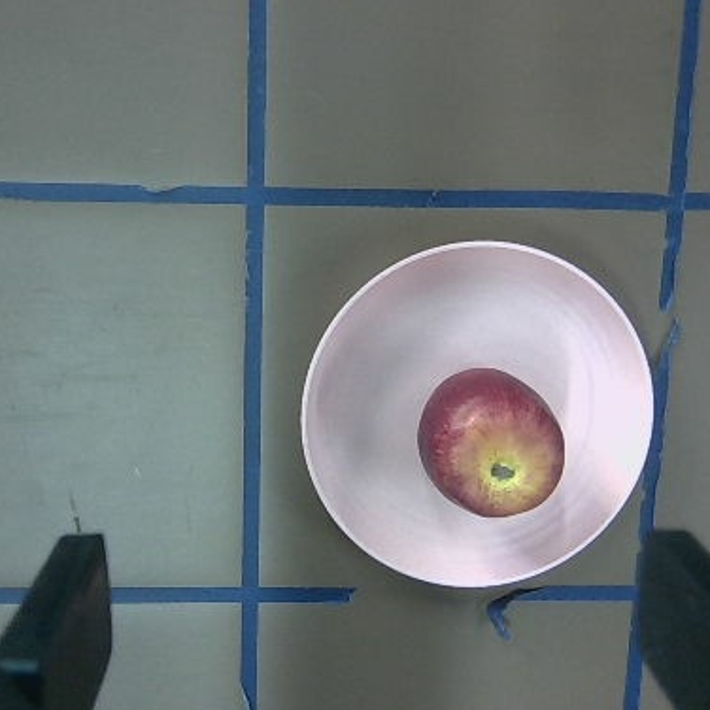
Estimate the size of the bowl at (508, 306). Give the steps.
Actual size: about 19.5 cm
Edge pixels: (303, 414), (652, 414)
Apparent size = 652 - 303 = 349 px
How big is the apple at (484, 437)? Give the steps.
Actual size: about 7.9 cm
Edge pixels: (435, 389), (545, 498)
Apparent size = sqrt((545 - 435)^2 + (498 - 389)^2) = 155 px
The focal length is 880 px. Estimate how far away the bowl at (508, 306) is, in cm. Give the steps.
Depth = focal length * actual size / apparent size = 880 * 19.5 / 349 = 49.2 cm
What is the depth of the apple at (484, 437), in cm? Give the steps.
Depth = focal length * actual size / apparent size = 880 * 7.9 / 155 = 44.9 cm
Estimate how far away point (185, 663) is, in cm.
53.2
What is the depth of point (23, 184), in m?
0.483
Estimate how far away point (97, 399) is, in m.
0.504
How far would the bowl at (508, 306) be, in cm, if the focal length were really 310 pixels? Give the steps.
Depth = focal length * actual size / apparent size = 310 * 19.5 / 349 = 17.3 cm
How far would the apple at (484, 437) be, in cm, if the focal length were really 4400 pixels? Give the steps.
Depth = focal length * actual size / apparent size = 4400 * 7.9 / 155 = 224.3 cm
